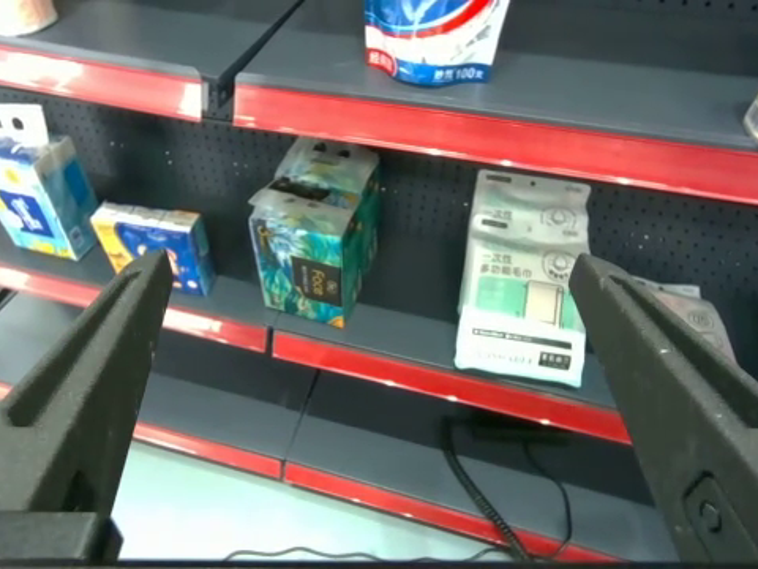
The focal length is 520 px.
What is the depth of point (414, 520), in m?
1.023
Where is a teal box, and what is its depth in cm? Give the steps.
Pixel: (32, 179)
Endpoints: (15, 141), (64, 256)
Apparent span = √((64 − 15)² + (256 − 141)²) = 125 px
Actual span ≈ 18.9 cm
Distance = focal length × actual span / apparent span = 520 × 18.9 / 125 = 78.6 cm
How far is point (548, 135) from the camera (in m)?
0.448
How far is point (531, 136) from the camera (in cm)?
45.2
